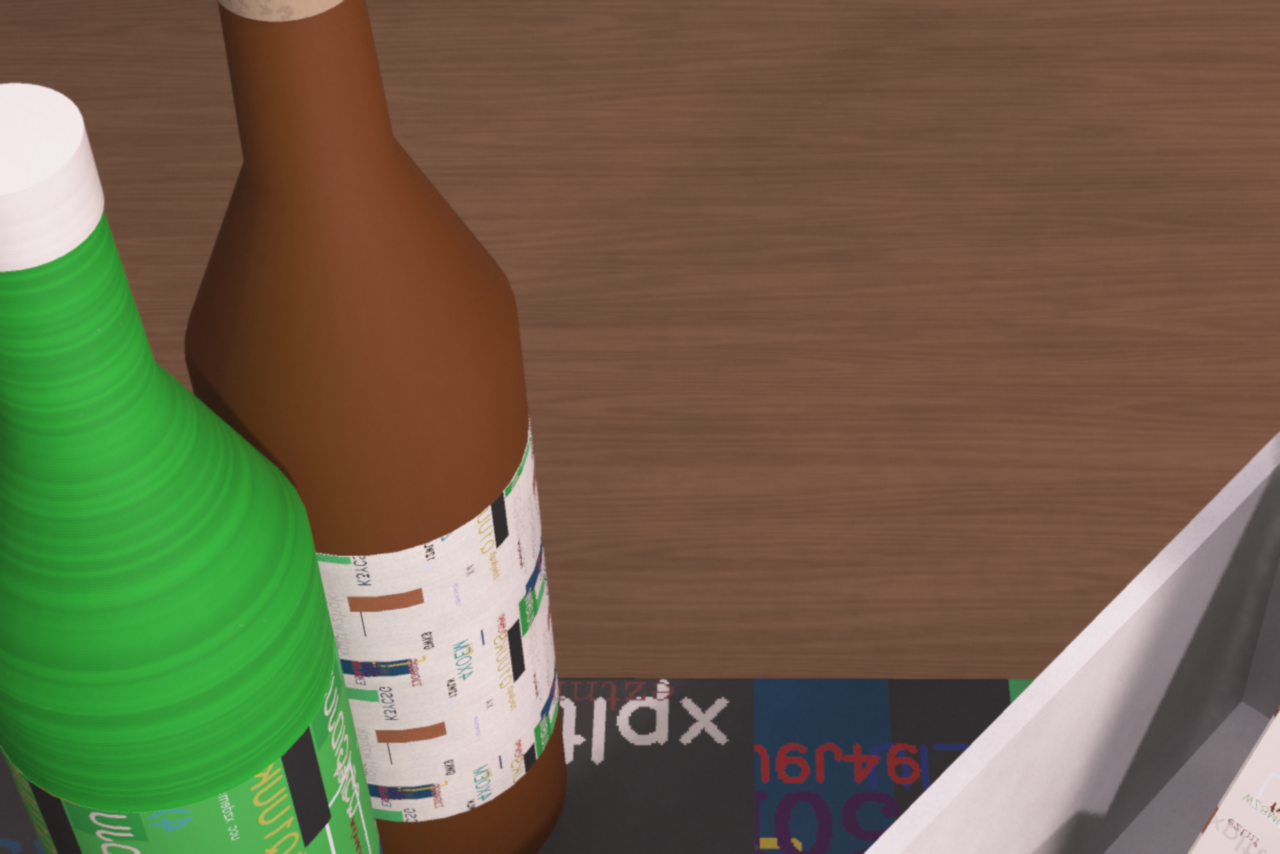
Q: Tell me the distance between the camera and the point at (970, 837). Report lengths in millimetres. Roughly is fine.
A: 537 mm
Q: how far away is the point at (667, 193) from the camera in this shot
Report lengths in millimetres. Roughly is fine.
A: 1825 mm
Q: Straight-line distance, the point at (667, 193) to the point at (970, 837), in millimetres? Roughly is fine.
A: 1319 mm
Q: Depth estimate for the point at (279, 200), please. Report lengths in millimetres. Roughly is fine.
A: 479 mm
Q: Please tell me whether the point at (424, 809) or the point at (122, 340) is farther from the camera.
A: The point at (424, 809)
